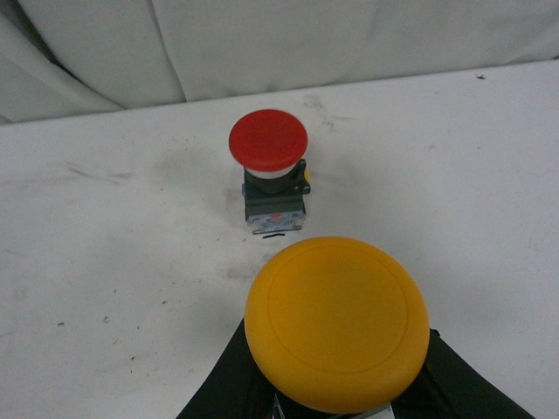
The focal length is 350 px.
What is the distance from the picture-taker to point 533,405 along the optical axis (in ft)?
0.573

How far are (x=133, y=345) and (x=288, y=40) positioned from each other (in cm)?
21.7

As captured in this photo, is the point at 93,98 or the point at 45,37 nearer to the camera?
the point at 45,37

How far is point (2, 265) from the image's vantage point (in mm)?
218

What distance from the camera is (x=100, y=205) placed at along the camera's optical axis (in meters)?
0.238

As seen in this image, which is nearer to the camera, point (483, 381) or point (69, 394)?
point (483, 381)

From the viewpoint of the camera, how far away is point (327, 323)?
6.7 centimetres

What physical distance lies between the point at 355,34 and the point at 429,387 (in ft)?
0.777

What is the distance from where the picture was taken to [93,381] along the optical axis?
0.606 ft

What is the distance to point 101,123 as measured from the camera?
0.275m

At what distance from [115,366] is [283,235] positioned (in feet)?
0.395

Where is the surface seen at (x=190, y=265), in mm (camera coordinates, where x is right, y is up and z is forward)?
(-55, -32, 215)

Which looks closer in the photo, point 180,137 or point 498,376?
point 498,376

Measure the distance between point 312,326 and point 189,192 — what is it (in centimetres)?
19.2

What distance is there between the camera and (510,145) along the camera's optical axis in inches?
10.09

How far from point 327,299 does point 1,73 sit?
0.880 feet

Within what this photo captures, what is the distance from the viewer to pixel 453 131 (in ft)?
0.865

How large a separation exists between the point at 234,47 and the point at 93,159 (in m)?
0.133

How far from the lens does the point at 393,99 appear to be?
11.06 inches

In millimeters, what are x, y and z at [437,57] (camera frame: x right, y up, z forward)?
(125, 124, 274)

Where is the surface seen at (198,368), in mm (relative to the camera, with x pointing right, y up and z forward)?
(-44, -84, 186)

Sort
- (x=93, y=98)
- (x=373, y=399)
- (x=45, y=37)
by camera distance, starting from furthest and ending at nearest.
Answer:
(x=93, y=98), (x=45, y=37), (x=373, y=399)

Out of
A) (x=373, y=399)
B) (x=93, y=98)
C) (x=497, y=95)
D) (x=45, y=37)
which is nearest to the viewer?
(x=373, y=399)
